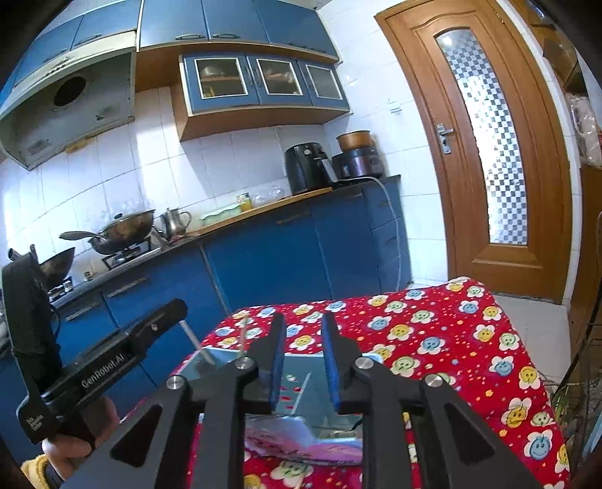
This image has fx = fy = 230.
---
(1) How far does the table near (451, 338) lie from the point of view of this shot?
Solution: 0.27 meters.
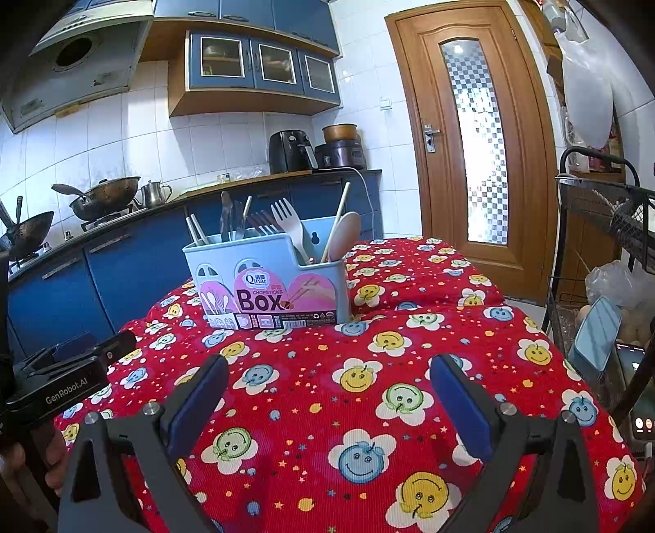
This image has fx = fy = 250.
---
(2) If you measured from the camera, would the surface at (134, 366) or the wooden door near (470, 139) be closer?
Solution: The surface at (134, 366).
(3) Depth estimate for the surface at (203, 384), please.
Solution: 0.08 meters.
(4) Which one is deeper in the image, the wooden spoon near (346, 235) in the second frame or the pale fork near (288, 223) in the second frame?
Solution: The pale fork.
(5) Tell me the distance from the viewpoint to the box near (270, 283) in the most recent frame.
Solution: 0.26 meters.
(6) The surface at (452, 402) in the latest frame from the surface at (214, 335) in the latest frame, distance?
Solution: 0.27 meters.
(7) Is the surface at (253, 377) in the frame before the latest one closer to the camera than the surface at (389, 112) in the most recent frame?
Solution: Yes.
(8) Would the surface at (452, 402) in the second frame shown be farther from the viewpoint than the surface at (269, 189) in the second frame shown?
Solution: No.
